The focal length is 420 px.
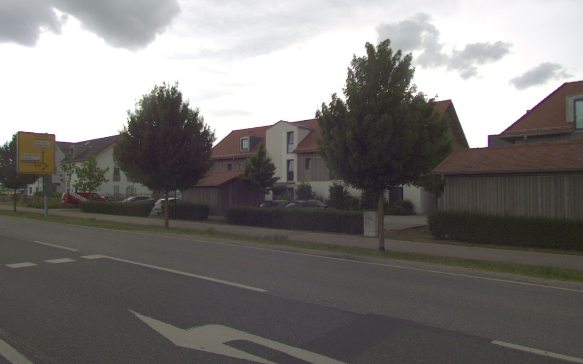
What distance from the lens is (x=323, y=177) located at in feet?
135

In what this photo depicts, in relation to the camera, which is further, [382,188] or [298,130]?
[298,130]

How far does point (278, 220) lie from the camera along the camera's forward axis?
24.0 m

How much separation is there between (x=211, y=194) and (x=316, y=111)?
1773 centimetres

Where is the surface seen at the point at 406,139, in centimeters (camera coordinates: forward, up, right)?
(1208, 118, 322)

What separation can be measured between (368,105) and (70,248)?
30.0 feet

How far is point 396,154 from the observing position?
496 inches

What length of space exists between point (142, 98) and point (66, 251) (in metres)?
12.5

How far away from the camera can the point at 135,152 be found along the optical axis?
63.4ft

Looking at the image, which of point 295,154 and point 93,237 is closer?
point 93,237

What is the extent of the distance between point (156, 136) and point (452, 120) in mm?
12843

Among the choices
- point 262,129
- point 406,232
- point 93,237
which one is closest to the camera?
point 93,237

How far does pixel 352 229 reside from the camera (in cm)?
2102

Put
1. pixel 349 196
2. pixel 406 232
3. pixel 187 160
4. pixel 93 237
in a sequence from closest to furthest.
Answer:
pixel 93 237 < pixel 187 160 < pixel 406 232 < pixel 349 196

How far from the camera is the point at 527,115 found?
1257 inches

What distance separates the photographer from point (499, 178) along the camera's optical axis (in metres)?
18.0

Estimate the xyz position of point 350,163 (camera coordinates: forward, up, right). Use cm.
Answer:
(1284, 55, 177)

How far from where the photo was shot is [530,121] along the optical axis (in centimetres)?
3120

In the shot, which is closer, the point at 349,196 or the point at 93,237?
the point at 93,237

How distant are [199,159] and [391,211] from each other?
1853cm

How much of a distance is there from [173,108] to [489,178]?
1519cm

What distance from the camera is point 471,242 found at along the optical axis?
17.7m

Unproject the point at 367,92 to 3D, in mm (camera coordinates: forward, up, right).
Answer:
(13494, 2772, 2413)
